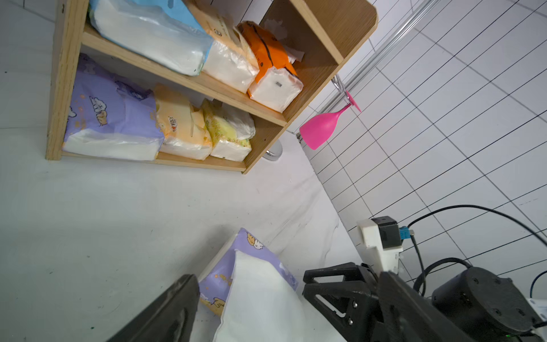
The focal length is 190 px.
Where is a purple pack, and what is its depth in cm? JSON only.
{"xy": [112, 127], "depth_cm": 24.6}
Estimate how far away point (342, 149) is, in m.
0.865
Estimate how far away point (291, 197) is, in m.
0.586
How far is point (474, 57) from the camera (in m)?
0.613
